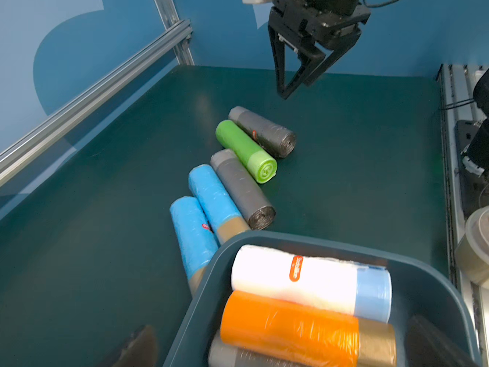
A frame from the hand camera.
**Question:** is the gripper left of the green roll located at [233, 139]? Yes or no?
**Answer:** no

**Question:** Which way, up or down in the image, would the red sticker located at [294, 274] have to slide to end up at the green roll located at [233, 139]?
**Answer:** up

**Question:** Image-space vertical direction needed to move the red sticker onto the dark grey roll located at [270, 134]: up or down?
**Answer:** up

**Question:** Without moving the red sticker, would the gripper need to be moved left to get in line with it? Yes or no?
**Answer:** no

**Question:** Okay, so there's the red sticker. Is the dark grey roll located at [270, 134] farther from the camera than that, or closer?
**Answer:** farther

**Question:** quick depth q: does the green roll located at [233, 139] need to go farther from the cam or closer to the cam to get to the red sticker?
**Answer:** closer

